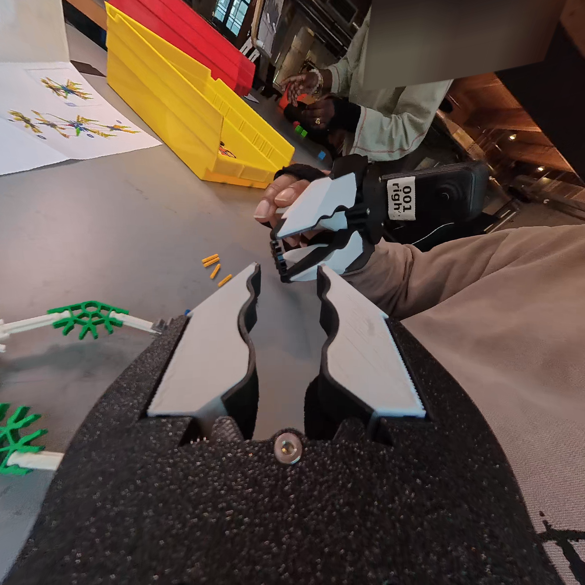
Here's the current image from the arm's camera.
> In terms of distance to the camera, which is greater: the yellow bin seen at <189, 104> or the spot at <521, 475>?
yellow bin seen at <189, 104>
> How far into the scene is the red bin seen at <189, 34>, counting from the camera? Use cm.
53.3
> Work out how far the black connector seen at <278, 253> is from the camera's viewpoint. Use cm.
14.5
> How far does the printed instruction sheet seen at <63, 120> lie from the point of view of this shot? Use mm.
290
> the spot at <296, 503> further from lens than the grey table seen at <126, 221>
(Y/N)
N.
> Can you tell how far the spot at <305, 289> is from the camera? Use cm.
35.8
